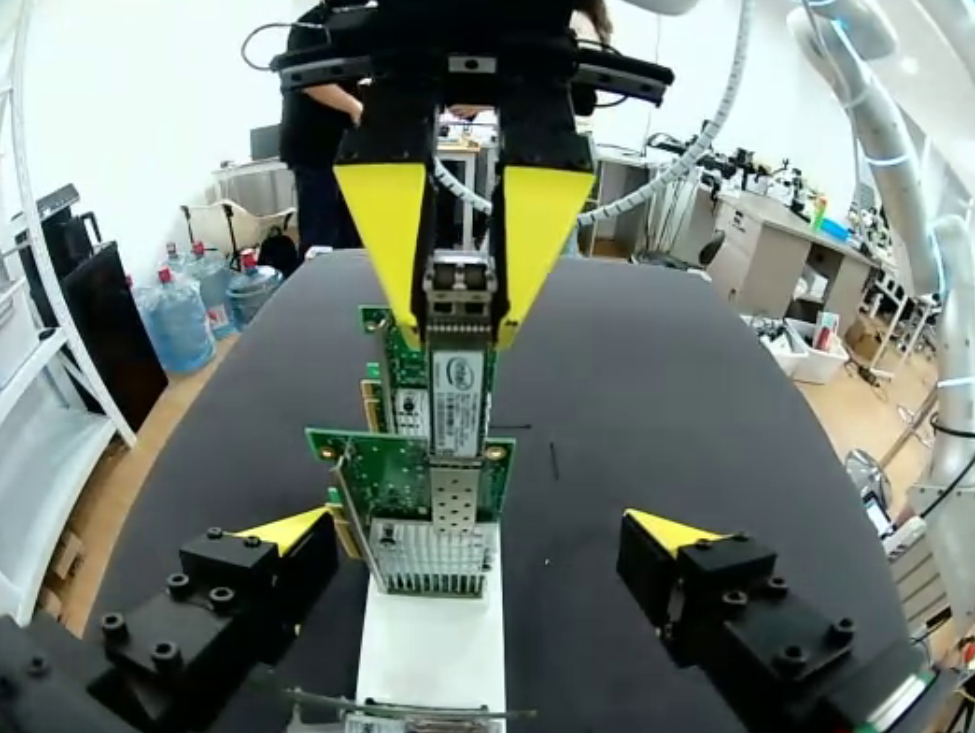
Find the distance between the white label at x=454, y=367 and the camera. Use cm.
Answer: 9.9 cm.
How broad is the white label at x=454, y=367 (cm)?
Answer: 1.3 cm.
